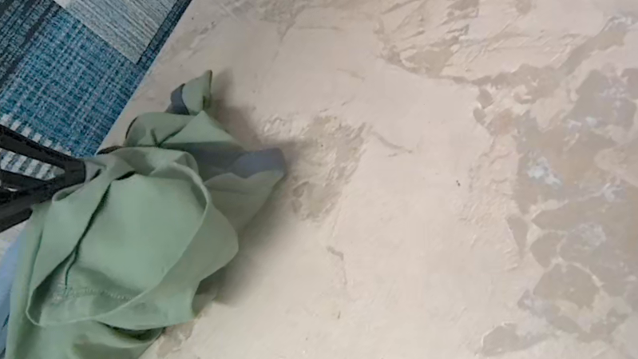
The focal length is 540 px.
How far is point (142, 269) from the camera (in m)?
0.362
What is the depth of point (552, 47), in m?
0.348
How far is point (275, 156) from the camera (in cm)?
42.7
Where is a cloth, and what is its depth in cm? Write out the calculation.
Position in the image: (128, 237)
Endpoints: (58, 193), (182, 322)
Size in pixels = sqrt((182 - 58)^2 + (322 - 193)^2) = 179 px
True size: about 12.8 cm
Distance = focal length * true size / size in pixels = 540 * 12.8 / 179 = 38.6 cm
